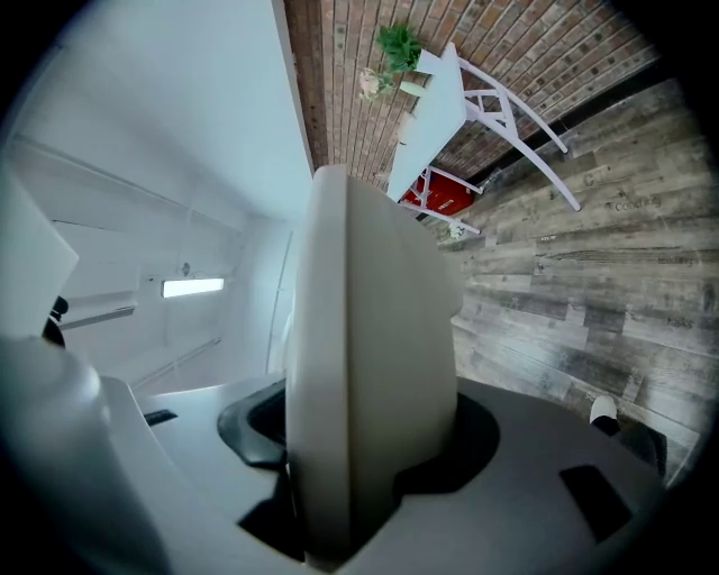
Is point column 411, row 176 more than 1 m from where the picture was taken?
No.
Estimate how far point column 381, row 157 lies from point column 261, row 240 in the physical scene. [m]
3.02
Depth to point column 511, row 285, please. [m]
0.74
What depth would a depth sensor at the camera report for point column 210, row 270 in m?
2.42
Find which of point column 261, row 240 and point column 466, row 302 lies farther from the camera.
point column 261, row 240
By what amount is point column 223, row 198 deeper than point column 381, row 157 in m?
0.95
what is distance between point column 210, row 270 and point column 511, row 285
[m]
3.84
